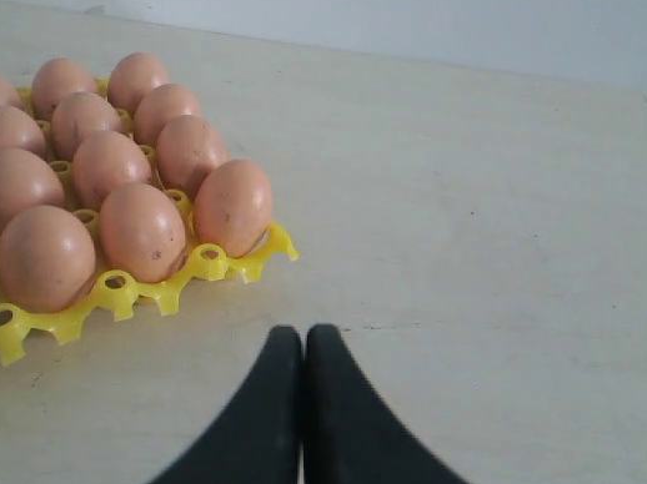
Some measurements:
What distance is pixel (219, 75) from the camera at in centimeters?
Around 56.6 centimetres
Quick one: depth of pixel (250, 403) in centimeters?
Around 8.9 centimetres
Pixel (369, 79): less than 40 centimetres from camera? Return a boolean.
False
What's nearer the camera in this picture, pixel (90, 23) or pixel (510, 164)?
Pixel (510, 164)
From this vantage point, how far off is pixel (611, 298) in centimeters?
Around 40.7 centimetres
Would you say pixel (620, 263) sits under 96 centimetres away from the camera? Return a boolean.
True
